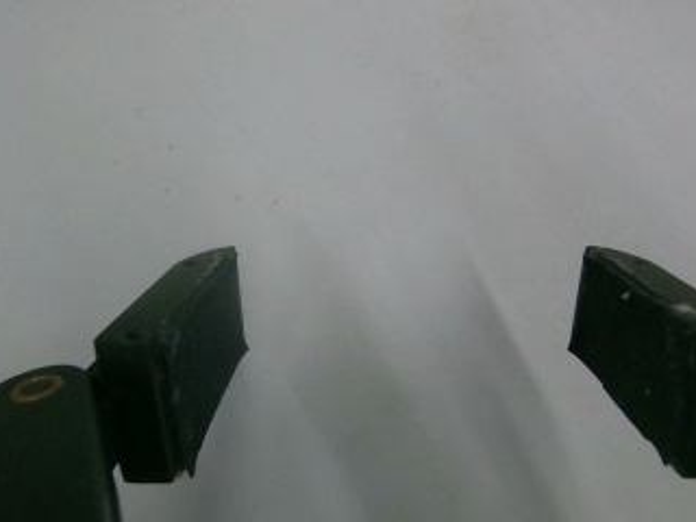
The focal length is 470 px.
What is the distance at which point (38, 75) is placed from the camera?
0.145 meters

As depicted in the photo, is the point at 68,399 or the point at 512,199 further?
the point at 512,199

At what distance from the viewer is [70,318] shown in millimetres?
124

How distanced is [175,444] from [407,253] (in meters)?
0.081

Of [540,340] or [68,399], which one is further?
[540,340]

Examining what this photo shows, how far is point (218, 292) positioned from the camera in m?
0.087

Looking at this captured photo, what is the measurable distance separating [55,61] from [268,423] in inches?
4.87

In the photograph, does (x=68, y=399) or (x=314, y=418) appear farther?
(x=314, y=418)

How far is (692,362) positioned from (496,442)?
6.5 cm

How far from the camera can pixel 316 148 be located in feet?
0.464

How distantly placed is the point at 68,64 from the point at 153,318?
0.115m

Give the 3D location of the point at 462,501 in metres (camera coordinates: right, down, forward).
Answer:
(0.029, 0.060, 0.116)

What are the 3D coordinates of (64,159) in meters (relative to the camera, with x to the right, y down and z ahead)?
(-0.079, -0.028, 0.138)

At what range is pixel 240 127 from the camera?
0.467 feet

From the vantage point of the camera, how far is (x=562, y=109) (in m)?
0.150

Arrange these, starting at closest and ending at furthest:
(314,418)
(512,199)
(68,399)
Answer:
(68,399) → (314,418) → (512,199)

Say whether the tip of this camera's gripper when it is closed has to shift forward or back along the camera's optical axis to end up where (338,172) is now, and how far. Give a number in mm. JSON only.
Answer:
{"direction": "forward", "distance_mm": 28}

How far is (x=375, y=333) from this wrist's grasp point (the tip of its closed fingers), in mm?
22

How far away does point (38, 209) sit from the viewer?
133 mm

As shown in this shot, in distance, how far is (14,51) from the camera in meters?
0.147

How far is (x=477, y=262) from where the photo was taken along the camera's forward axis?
0.439 feet

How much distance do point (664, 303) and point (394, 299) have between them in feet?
0.228

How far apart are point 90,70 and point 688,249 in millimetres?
190

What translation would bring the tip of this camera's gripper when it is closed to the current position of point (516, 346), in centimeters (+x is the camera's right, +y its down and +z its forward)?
(3.0, 1.7, 1.6)

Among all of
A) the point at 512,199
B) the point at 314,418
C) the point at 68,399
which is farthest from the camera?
the point at 512,199

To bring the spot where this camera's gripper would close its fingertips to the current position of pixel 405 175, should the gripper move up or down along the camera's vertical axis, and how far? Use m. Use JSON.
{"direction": "up", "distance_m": 0.032}

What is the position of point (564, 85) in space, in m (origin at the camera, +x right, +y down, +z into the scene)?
(0.072, -0.058, 0.152)
